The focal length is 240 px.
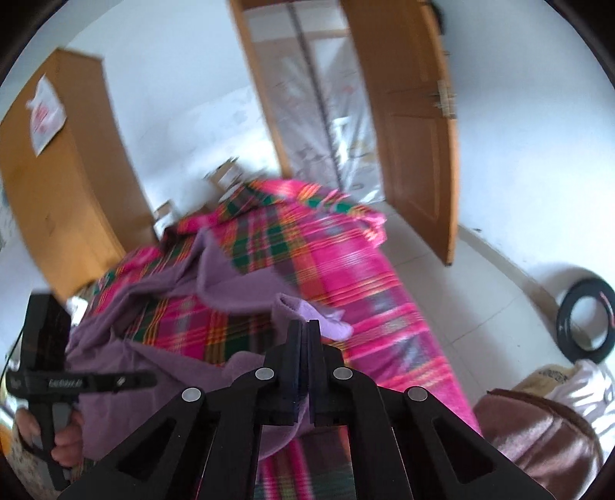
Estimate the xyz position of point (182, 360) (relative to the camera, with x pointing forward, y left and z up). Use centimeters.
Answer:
(23.0, 14.3, -11.0)

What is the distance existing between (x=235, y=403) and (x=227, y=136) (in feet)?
5.18

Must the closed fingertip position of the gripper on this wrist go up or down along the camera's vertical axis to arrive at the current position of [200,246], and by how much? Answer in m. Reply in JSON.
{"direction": "up", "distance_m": 0.067}

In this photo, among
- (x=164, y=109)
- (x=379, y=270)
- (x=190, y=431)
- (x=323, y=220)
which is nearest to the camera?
(x=190, y=431)

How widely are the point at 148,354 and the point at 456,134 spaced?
1.24 m

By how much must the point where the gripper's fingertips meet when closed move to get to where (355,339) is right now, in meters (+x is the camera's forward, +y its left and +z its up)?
(0.111, -0.051, -0.043)

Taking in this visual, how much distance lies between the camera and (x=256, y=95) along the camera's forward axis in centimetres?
118.5

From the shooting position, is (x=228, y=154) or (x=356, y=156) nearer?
(x=228, y=154)

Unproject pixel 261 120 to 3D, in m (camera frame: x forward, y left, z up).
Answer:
(1.285, 0.288, 0.913)

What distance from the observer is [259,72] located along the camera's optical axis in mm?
1097

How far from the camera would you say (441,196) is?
106.1cm

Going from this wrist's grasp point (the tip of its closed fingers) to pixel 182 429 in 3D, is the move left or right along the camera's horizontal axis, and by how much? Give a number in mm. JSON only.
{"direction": "left", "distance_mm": 36}

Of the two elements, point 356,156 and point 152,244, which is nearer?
point 152,244

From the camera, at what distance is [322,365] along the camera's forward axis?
0.08 m

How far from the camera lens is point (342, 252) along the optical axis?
0.37m

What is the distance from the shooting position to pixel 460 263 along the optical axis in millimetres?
1182

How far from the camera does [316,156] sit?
1.75 metres

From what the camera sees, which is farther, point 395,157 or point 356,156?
point 356,156

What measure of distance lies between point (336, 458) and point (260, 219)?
51.7cm

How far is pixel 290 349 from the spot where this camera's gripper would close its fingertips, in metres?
0.04

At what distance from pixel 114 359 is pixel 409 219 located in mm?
1755

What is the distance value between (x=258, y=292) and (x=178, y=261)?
33.5cm

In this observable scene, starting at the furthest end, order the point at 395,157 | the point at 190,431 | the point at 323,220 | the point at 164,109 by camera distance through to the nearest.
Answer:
the point at 395,157
the point at 164,109
the point at 323,220
the point at 190,431

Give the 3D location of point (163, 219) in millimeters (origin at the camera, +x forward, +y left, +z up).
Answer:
(1358, 957, 302)

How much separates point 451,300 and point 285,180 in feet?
3.21

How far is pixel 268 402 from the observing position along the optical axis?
6.7 centimetres

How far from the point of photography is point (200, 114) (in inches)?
46.09
